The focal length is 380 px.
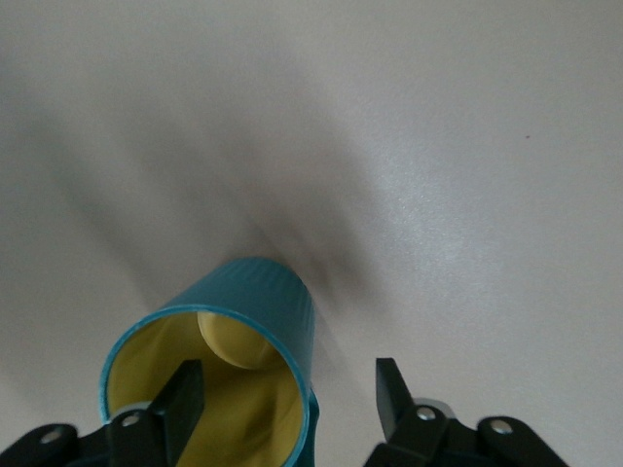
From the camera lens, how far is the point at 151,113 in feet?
0.71

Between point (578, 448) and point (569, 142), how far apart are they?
18.5 cm

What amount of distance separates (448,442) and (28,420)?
0.947 feet

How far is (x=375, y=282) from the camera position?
0.733 ft

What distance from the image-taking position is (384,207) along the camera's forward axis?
0.22 metres

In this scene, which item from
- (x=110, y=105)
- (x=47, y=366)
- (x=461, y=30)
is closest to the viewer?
(x=461, y=30)

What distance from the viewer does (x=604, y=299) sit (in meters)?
0.21

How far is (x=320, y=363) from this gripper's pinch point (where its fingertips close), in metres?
0.07

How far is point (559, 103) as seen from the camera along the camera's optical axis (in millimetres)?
200

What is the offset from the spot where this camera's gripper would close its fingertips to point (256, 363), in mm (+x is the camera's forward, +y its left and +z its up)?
(67, 25, -19)

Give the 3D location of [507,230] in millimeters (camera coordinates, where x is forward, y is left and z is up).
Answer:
(213, -110, 3)

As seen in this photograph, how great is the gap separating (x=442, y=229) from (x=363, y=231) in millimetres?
45

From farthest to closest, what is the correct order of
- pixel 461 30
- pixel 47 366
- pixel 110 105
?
pixel 47 366
pixel 110 105
pixel 461 30

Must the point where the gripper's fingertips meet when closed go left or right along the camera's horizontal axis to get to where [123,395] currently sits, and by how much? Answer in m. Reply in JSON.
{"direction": "left", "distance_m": 0.070}

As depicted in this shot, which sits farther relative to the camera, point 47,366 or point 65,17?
point 47,366

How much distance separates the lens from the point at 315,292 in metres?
0.23

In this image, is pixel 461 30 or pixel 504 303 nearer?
pixel 461 30

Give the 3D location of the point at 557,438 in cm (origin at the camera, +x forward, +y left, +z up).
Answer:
(23.0, -15.0, -12.5)

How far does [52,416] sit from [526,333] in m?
0.31

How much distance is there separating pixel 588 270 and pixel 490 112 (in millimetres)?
107

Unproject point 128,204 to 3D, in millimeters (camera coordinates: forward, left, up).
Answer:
(228, 113, 18)

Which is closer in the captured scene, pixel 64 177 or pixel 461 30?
pixel 461 30

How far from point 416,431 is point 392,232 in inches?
5.13

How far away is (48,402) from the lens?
254 millimetres

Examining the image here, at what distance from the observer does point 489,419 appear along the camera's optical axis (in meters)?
0.10

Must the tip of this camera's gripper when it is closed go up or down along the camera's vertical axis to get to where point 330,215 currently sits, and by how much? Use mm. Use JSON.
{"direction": "up", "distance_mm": 71}

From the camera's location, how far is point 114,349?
6.00 inches
